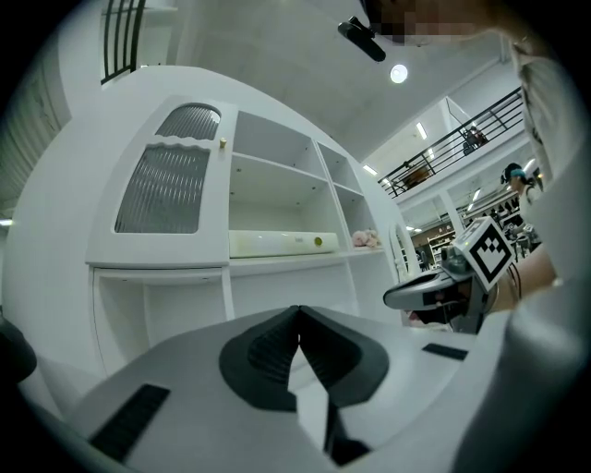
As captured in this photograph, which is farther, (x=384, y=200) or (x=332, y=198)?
(x=384, y=200)

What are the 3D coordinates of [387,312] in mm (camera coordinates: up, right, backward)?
(-399, 477, -598)

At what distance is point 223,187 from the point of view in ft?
0.964

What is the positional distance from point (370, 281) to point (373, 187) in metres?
1.479

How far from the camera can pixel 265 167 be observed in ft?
1.406

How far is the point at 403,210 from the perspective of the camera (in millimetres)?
3216

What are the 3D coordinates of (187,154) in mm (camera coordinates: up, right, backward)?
(207, -273, -270)

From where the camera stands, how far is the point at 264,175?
0.457 m

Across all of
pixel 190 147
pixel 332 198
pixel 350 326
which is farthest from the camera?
pixel 332 198

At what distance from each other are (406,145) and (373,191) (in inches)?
191.08

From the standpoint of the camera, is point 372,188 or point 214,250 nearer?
point 214,250

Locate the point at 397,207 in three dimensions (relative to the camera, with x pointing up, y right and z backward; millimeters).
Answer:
(514, 1796, -2123)

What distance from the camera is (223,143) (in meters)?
0.315

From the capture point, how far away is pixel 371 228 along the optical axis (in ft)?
2.178

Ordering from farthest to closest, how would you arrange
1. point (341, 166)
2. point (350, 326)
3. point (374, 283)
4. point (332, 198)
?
point (341, 166) > point (374, 283) > point (332, 198) > point (350, 326)

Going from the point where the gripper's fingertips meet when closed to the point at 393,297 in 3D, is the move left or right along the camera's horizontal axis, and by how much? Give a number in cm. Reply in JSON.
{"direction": "right", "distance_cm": 13.7}

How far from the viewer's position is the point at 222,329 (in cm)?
6.8

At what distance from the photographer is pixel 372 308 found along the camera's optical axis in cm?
67.0

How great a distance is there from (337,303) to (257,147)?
2.970 ft

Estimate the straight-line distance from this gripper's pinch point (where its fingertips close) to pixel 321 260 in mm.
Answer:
310

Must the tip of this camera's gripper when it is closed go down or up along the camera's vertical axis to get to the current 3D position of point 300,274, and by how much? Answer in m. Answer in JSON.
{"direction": "down", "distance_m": 0.120}

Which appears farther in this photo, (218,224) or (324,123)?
(324,123)

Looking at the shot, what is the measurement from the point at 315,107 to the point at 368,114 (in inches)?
70.38

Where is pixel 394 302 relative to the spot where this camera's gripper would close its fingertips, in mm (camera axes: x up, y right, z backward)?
(-45, 139, -60)

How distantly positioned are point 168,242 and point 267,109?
1.435 metres

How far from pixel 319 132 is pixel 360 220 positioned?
1.322 metres

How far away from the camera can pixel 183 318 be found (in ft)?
1.044
